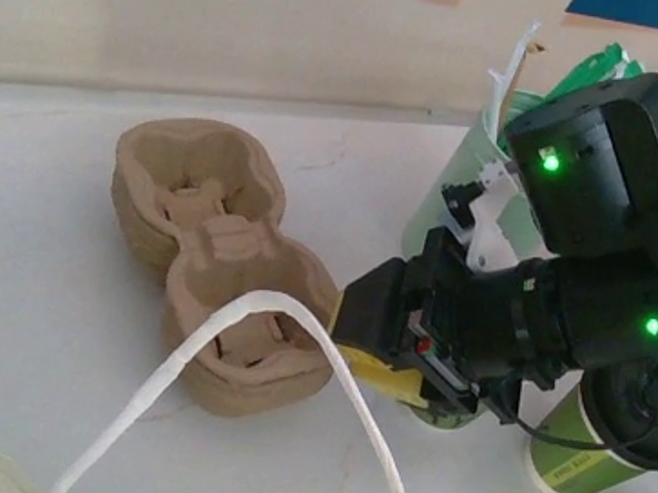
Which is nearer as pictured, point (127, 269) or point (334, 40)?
point (127, 269)

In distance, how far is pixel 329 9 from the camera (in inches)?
26.39

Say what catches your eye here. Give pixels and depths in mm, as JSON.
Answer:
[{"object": "small green-banded cup", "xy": [584, 470], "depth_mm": 478}]

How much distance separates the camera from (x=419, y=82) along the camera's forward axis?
77.5cm

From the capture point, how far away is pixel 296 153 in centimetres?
67.3

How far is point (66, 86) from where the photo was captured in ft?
2.14

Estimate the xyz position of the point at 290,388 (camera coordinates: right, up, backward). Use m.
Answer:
(-0.023, -0.088, -0.439)

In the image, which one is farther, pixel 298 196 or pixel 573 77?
pixel 298 196

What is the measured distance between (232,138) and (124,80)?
18.9cm

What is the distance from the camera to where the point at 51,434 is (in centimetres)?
44.9

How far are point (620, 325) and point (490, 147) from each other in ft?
0.81

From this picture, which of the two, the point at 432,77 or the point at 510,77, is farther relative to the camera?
the point at 432,77

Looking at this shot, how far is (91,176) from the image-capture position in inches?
22.93

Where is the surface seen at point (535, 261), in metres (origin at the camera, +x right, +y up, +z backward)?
(0.102, -0.008, -0.343)

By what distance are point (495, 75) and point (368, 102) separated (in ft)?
0.88

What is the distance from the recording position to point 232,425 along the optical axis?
1.600 ft

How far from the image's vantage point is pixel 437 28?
0.72m

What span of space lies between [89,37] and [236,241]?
10.66 inches
